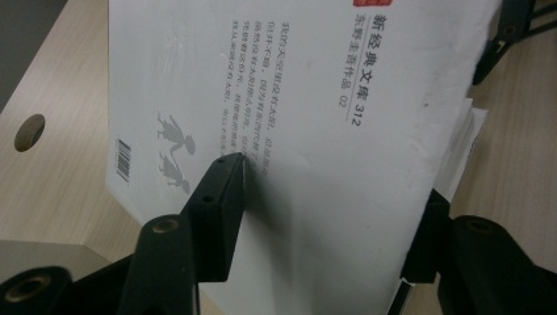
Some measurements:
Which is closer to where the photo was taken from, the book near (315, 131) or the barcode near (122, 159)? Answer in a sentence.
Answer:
It looks like the book is nearer.
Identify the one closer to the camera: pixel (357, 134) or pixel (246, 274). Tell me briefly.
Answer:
Closer: pixel (357, 134)
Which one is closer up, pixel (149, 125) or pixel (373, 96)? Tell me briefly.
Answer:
Closer: pixel (373, 96)
